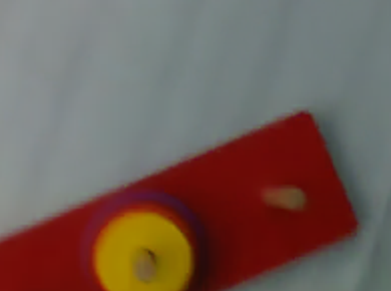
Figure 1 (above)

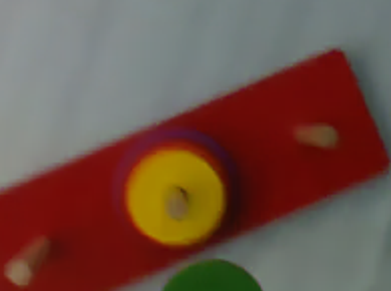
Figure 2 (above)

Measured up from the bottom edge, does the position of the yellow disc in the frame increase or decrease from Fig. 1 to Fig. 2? Increase.
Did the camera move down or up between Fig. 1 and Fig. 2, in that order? Down.
